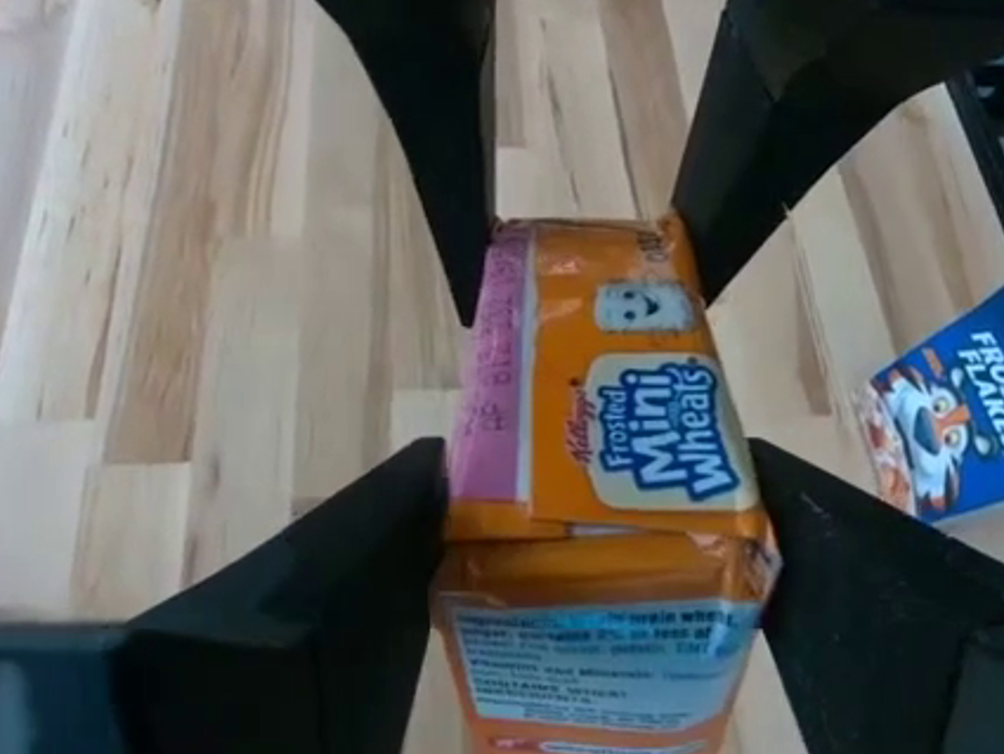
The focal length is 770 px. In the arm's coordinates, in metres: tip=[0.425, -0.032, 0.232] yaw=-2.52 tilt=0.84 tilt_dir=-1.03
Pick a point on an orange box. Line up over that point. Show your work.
Orange box: pixel (605, 575)
Going straight down, the gripper lands at: (599, 475)
Error right in the picture ≈ -0.002 m
Error up in the picture ≈ -0.017 m
Picture right, in the arm's axes = (cos(yaw), sin(yaw)) = (cos(-2.52), sin(-2.52)) = (-0.813, -0.582)
Picture up, in the arm's axes = (-sin(yaw), cos(yaw)) = (0.582, -0.813)
Move = error right × picture right + error up × picture up = -0.002 × (-0.813, -0.582) + (-0.017) × (0.582, -0.813) = (-0.008, 0.015) m
New position = tip + move = (0.425, -0.032) + (-0.008, 0.015) = (0.417, -0.017) m
Length of the move = √((-0.008)² + 0.015²) = 0.017 m
Lined up before moving (within 0.02 m)? 0.017 < 0.02, so yes
